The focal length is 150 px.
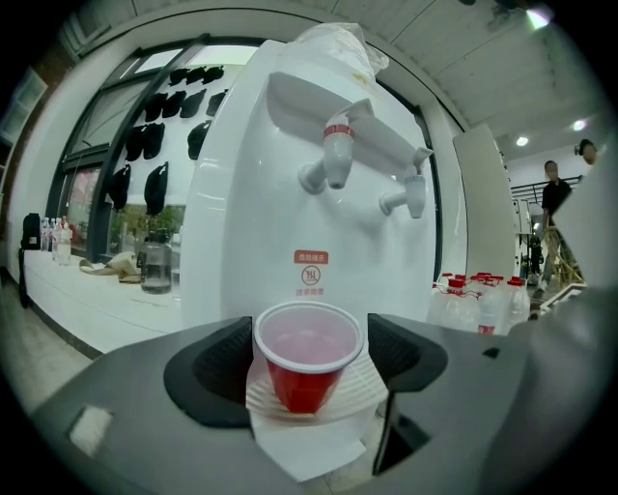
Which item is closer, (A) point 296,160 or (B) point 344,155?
(B) point 344,155

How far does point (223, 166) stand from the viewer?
7.8 cm

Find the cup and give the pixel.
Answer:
(310, 363)

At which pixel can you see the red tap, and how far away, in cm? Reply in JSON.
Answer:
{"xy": [336, 156], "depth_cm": 9.1}

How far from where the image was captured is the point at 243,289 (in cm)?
10.7

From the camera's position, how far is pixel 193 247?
0.236 ft

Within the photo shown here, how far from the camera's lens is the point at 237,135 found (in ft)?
0.262

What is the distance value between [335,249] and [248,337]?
109 mm

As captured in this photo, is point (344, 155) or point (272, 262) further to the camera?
point (272, 262)

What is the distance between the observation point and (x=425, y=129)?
116.4 cm

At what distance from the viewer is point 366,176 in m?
0.167

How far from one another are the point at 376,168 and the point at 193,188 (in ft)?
0.665

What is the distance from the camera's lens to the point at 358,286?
15.9 centimetres

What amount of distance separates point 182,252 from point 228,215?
36 millimetres

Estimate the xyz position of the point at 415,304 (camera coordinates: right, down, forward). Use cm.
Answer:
(16.3, 8.9, 18.9)

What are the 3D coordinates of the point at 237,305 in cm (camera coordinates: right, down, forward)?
(-5.9, 4.7, 10.5)

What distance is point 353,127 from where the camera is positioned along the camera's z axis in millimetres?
140

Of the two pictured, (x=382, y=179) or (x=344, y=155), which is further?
(x=382, y=179)
